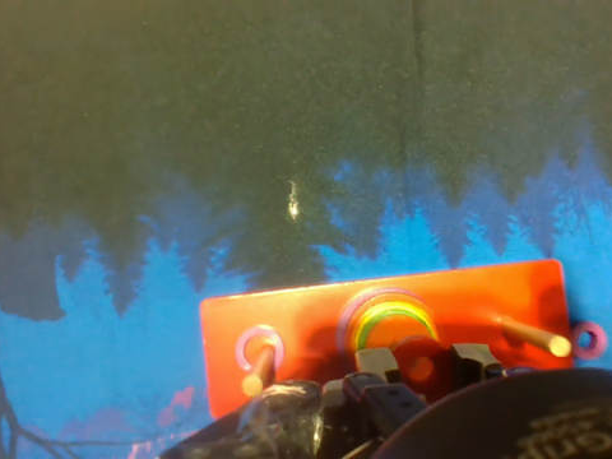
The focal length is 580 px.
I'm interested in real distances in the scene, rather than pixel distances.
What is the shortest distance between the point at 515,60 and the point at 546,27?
0.02 meters

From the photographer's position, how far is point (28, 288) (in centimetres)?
29.3

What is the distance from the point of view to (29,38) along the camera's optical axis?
0.30m

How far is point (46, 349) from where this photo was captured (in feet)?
0.96

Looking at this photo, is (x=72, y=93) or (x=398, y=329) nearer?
(x=398, y=329)

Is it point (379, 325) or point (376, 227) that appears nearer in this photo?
point (379, 325)

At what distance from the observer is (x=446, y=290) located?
0.938 ft

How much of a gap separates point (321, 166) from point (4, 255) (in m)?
0.17

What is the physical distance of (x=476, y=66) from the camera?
11.69 inches

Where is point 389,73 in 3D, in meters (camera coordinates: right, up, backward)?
(0.043, 0.080, -0.297)

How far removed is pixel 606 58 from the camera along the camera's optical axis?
297 mm

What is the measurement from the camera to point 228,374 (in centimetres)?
28.2

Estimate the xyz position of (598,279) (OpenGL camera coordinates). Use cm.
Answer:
(15.0, -2.6, -29.3)

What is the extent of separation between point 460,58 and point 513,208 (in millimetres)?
82

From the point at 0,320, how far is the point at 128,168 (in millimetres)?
98

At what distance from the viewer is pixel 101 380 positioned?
0.955 ft

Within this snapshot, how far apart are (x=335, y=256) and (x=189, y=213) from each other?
7.8cm

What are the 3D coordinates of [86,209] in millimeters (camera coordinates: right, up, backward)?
(-110, 10, -294)

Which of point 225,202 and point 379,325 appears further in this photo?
point 225,202

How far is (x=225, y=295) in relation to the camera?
29.3 cm

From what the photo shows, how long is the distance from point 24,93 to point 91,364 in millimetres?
139
